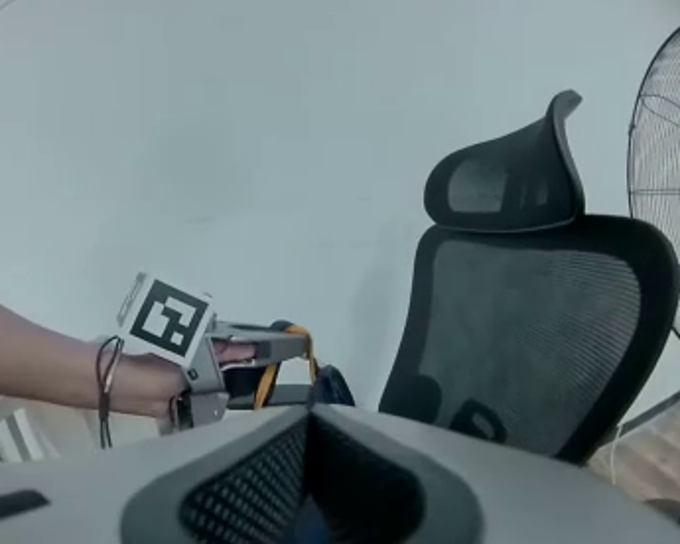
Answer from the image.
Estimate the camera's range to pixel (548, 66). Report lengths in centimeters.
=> I'd say 75.9 cm.
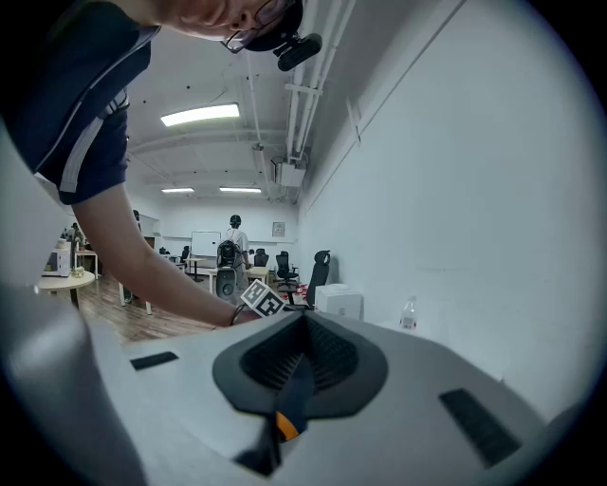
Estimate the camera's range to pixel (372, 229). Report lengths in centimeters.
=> I'd say 93.3 cm.
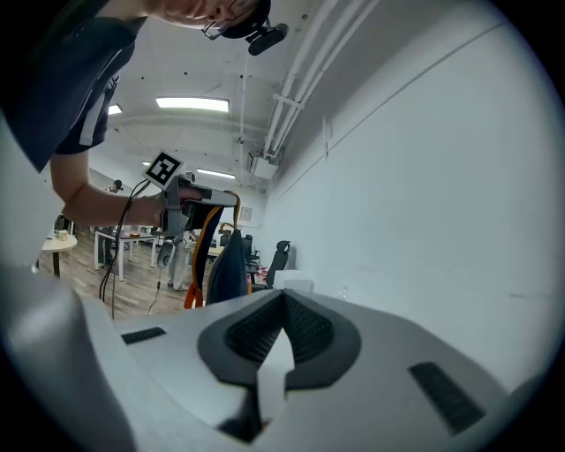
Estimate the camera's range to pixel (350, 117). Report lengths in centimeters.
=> I'd say 91.9 cm.
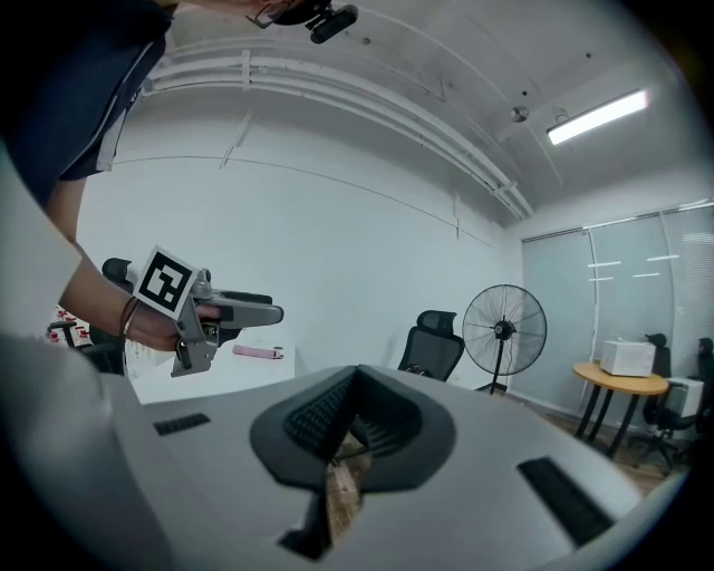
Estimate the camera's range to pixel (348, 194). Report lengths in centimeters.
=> I'd say 133.1 cm.
